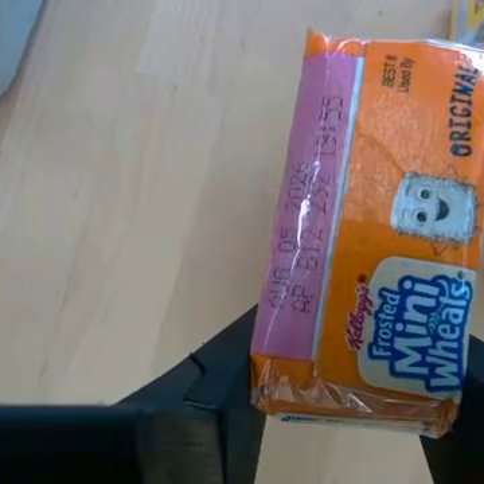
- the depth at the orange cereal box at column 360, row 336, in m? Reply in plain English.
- The orange cereal box at column 360, row 336 sits 0.072 metres from the camera.
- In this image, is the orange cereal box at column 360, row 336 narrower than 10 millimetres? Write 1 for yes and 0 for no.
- 0
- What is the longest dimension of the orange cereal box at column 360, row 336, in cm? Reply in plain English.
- In the real world, the longest dimension of the orange cereal box at column 360, row 336 is about 6.7 centimetres.
